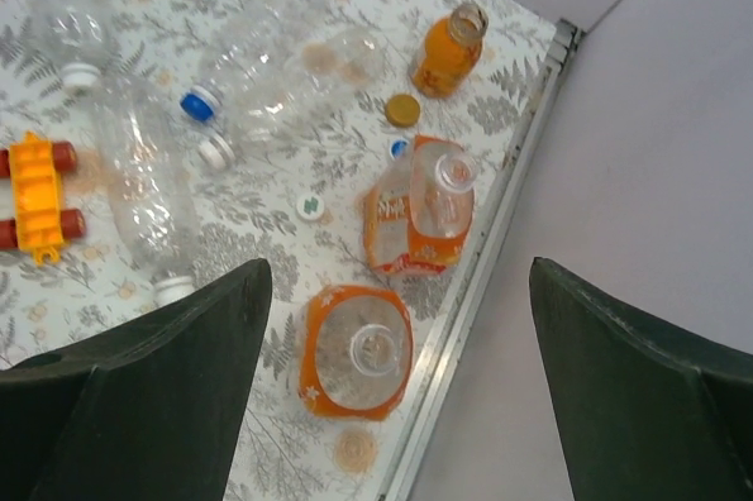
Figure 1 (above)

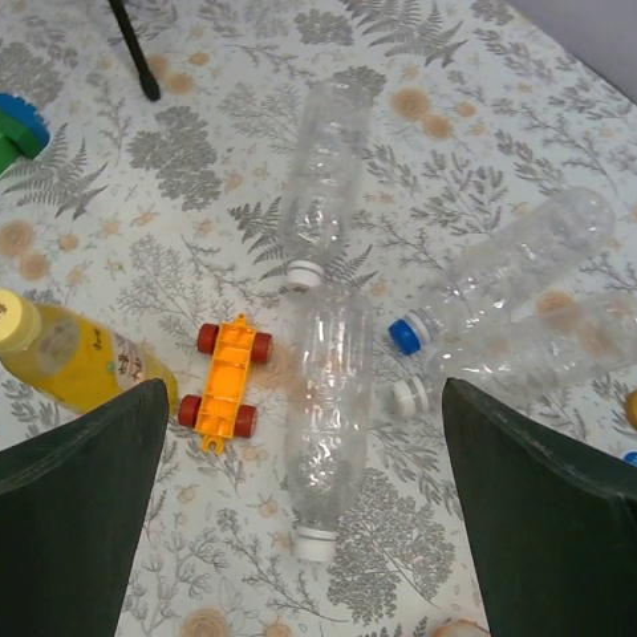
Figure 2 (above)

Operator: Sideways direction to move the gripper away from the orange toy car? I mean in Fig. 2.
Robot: Right
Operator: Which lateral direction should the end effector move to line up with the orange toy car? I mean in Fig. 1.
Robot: Left
